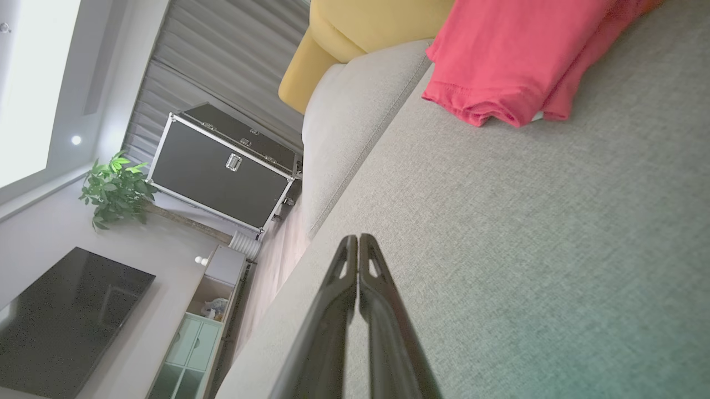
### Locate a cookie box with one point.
not found

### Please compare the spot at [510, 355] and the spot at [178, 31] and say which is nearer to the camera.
the spot at [510, 355]

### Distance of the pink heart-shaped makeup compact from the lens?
not visible

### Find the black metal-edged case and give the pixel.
[222, 167]

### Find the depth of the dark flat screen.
6.2 ft

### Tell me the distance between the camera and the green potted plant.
8.8 ft

